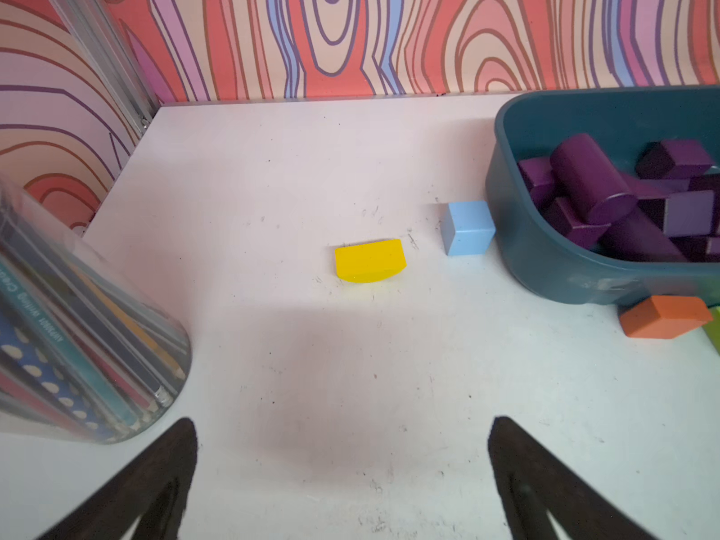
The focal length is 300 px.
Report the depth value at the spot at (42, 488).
16.9 centimeters

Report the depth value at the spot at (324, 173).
30.4 centimeters

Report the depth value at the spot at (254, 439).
18.4 centimeters

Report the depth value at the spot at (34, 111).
27.9 centimeters

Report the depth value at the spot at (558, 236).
17.7 centimeters

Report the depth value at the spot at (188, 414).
19.1 centimeters

